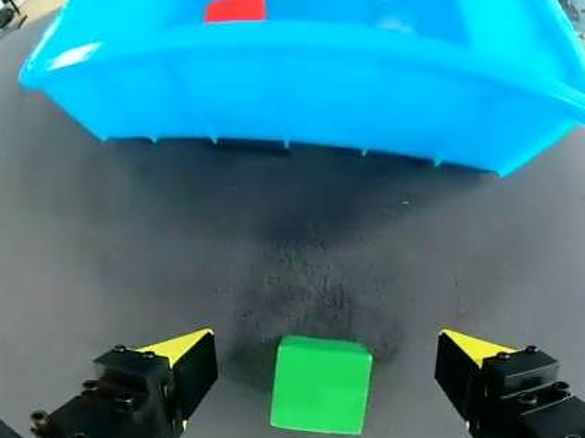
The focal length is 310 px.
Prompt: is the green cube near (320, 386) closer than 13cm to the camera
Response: Yes.

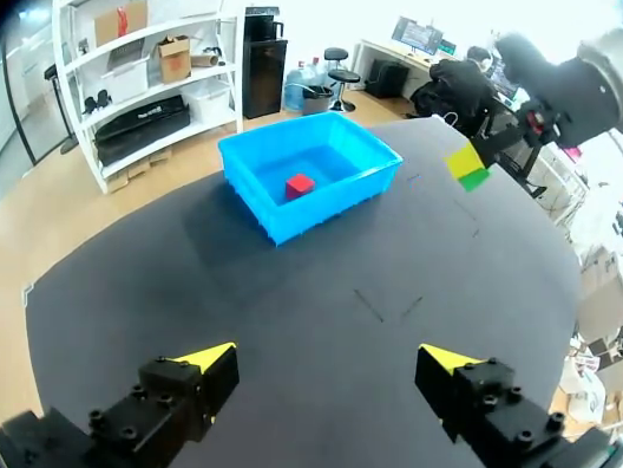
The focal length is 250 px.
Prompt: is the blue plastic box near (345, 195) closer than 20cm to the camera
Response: No.

